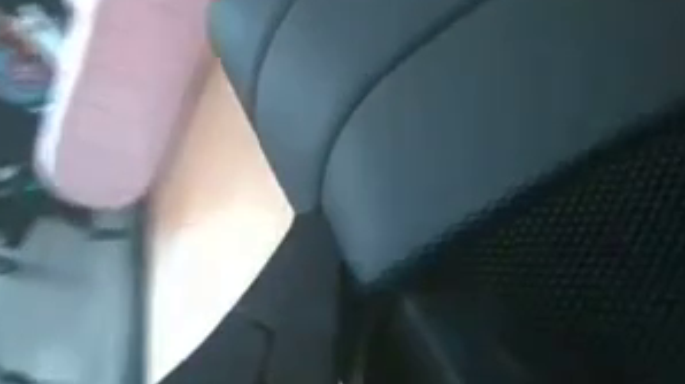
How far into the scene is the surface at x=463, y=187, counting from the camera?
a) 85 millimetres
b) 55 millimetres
a)
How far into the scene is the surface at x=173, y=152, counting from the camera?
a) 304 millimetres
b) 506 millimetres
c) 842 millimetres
b)
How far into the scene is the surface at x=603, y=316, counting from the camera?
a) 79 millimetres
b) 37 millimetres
a)
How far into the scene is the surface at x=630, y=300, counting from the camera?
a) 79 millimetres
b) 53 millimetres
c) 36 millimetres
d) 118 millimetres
a)
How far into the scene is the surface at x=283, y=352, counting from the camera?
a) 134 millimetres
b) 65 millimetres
b)
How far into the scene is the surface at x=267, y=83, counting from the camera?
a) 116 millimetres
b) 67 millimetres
a)
